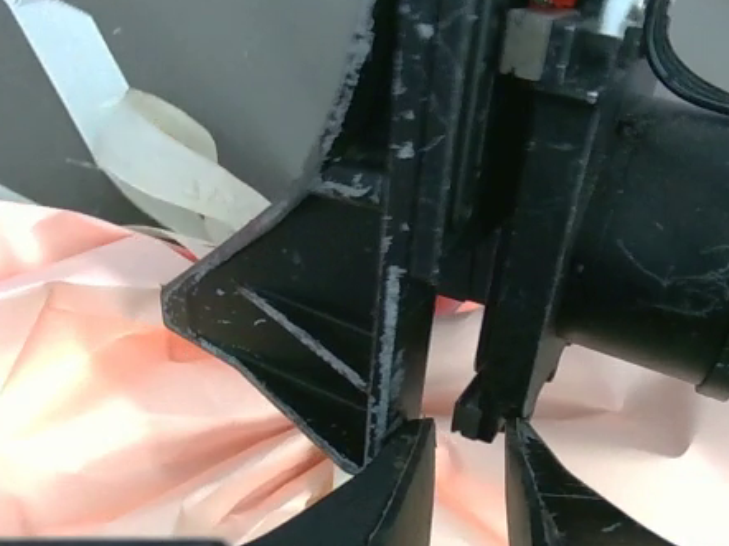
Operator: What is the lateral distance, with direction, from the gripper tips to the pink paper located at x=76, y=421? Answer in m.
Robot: The left/right gap between the gripper fingers and the pink paper measures 0.112 m to the left.
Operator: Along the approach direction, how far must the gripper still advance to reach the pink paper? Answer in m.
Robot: Depth-wise, along the approach, the pink paper lies in front of the fingers by 0.021 m.
